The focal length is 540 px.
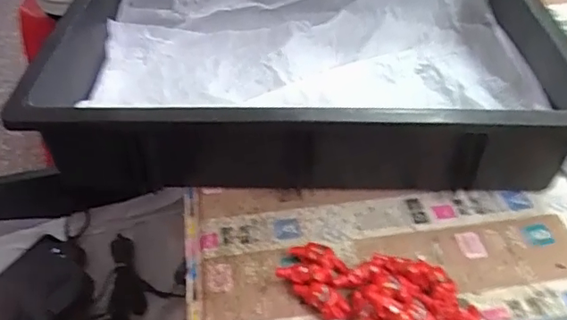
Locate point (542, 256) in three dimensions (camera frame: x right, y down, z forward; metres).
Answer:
(0.193, 0.071, 0.413)

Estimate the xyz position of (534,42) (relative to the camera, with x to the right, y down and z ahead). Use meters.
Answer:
(0.228, -0.107, 0.494)

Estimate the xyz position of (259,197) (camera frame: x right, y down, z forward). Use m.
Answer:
(-0.020, 0.031, 0.455)

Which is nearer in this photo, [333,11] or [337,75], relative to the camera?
[337,75]

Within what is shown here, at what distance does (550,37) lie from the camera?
1.536ft

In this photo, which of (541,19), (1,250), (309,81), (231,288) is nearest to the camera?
(231,288)

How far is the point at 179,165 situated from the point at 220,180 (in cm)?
3.7

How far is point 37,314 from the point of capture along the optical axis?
60.2cm

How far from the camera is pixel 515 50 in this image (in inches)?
20.66

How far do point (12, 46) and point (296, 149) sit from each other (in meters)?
2.078

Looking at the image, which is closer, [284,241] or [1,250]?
[284,241]

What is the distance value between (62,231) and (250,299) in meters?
0.473

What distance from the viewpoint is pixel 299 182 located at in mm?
455

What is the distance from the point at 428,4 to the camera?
2.026 feet

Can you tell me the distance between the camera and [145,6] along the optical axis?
62.4 cm

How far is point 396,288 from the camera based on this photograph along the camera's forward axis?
0.377m

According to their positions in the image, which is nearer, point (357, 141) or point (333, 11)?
point (357, 141)

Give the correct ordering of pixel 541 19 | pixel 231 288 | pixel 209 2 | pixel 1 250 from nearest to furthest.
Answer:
pixel 231 288 < pixel 541 19 < pixel 209 2 < pixel 1 250

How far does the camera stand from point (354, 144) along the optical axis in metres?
0.414

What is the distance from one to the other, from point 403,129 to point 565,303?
0.531 feet

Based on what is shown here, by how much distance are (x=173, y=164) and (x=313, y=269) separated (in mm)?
140

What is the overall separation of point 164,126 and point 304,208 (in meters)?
0.133

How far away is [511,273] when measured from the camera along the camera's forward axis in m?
0.402
